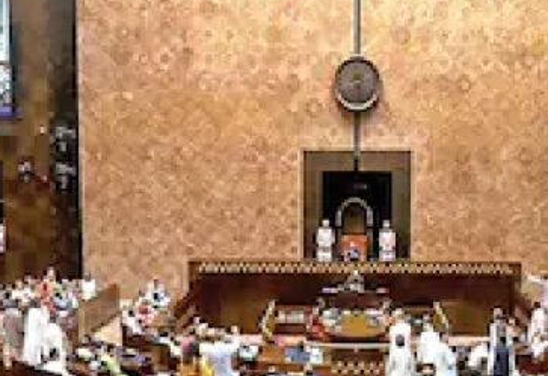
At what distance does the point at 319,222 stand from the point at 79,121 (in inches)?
207

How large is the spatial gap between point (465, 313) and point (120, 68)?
8.26 meters

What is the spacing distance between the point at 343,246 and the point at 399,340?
9.33 meters

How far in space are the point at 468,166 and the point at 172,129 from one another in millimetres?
6055

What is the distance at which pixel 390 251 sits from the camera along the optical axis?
22.1 metres

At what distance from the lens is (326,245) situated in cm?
2211

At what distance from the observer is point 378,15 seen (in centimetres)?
2203

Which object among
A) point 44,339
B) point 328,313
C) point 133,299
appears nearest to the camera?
point 44,339

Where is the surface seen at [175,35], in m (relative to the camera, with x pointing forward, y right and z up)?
(21.86, -1.96, 3.05)

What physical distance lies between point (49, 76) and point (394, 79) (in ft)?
22.7

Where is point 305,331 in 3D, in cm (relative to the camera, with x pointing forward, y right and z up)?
(1829, 54, -240)

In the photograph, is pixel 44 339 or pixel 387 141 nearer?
pixel 44 339

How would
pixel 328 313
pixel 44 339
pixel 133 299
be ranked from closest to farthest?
1. pixel 44 339
2. pixel 328 313
3. pixel 133 299

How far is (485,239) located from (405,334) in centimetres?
896

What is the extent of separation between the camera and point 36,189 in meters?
21.9

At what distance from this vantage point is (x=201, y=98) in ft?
72.4

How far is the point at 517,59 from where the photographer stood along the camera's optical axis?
851 inches

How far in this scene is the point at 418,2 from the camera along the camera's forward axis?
21.9 meters

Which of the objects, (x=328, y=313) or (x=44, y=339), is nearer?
(x=44, y=339)

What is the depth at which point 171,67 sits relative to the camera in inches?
862

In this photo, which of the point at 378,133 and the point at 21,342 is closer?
the point at 21,342

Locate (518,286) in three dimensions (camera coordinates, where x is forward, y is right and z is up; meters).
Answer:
(19.92, 4.53, -1.82)

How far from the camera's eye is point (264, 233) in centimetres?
2239
